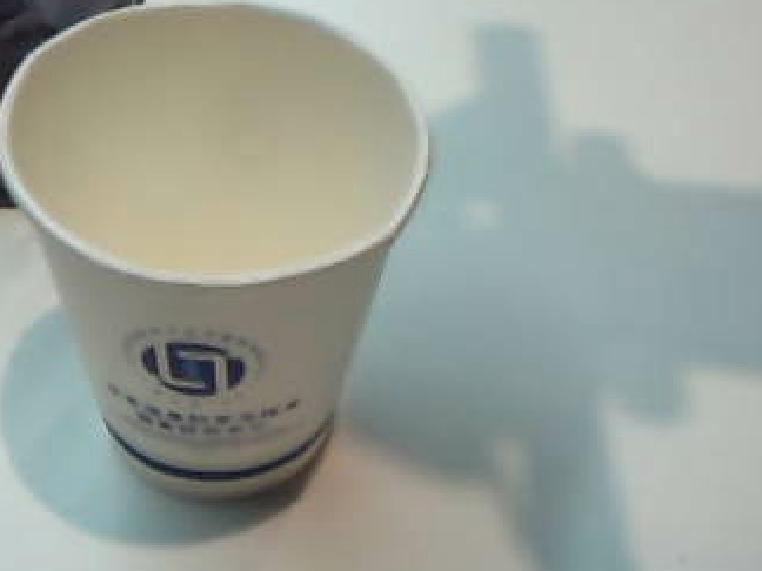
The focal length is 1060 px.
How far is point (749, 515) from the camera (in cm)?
23.5
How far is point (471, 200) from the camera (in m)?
0.295
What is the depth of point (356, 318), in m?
0.190
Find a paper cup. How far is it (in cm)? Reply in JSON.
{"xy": [217, 165], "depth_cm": 22.5}
